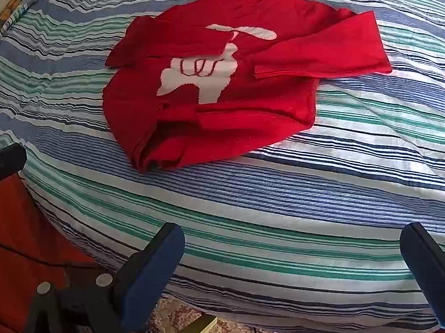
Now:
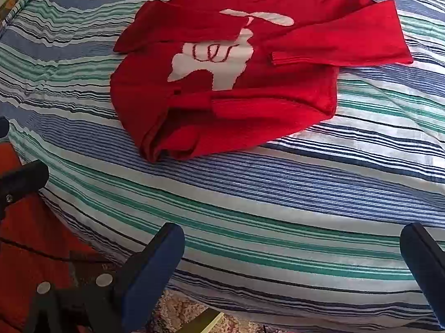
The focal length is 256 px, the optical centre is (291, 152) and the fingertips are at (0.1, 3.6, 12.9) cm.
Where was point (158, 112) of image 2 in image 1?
[147, 124]
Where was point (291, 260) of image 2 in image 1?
[270, 261]
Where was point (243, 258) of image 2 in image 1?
[226, 261]
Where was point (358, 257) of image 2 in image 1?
[335, 258]
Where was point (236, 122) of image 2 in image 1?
[220, 134]
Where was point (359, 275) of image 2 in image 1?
[336, 275]
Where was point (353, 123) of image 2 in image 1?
[332, 132]
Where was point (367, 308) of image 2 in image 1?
[346, 308]
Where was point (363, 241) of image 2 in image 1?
[340, 244]
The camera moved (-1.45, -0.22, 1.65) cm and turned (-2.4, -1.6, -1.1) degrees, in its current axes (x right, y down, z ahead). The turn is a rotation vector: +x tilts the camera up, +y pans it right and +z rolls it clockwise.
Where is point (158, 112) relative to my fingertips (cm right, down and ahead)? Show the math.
Match in image 1: (147, 124)
Lens distortion: too large to triangulate
Estimated depth ≈ 29.4 cm
Right of the camera ≈ -17.2 cm
Down from the camera ≈ -5.2 cm
Offset = (right, down, depth) − fingertips = (-17.2, -5.2, 29.4) − (0.1, 3.6, 12.9) = (-17.3, -8.8, 16.5) cm
Would closing now pinch that exact spot? no
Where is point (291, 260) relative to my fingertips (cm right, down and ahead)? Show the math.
Match in image 1: (270, 261)
Lens distortion: too large to triangulate
Estimated depth ≈ 22.1 cm
Right of the camera ≈ 0.0 cm
Down from the camera ≈ 9.9 cm
Offset = (right, down, depth) − fingertips = (0.0, 9.9, 22.1) − (0.1, 3.6, 12.9) = (-0.1, 6.3, 9.2) cm
Would closing now pinch that exact spot? no
